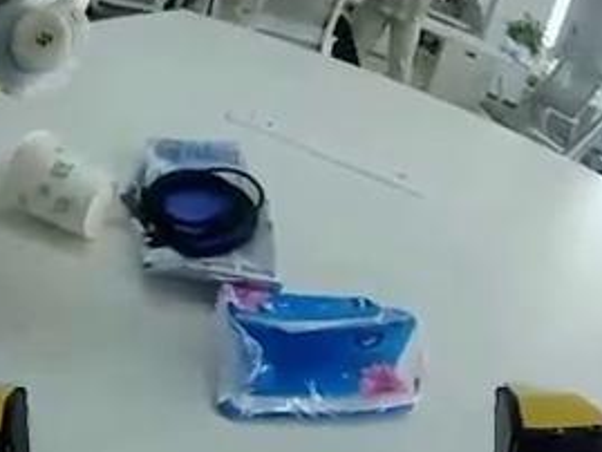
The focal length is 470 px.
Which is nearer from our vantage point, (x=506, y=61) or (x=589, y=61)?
(x=506, y=61)

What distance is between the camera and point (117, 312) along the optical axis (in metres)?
0.301

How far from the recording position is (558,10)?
186.73 inches

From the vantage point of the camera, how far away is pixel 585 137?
87.54 inches

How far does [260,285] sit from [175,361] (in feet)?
0.288

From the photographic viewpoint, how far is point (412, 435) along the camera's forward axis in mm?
286

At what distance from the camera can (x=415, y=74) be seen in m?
3.131

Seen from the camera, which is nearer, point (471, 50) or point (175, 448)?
point (175, 448)

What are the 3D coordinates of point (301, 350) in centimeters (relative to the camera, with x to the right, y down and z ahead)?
(0.1, 7.6, 28.2)

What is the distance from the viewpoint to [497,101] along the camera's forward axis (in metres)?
2.841

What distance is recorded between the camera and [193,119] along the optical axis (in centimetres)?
59.6

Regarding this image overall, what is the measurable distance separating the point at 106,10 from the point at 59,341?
2.991 metres

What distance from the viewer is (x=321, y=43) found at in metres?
2.389

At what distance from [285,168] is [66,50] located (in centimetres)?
35.2

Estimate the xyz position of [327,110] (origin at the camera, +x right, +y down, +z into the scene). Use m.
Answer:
(0.046, -0.191, 0.769)

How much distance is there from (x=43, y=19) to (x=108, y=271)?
0.189m

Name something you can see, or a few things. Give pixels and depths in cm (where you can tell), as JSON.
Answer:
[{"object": "cup", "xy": [57, 191], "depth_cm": 31.5}, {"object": "black cord", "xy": [202, 209]}, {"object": "blue tissue pack", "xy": [314, 352], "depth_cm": 28.5}]

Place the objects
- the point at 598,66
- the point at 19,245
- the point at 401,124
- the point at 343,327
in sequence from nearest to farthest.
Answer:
the point at 343,327
the point at 19,245
the point at 401,124
the point at 598,66
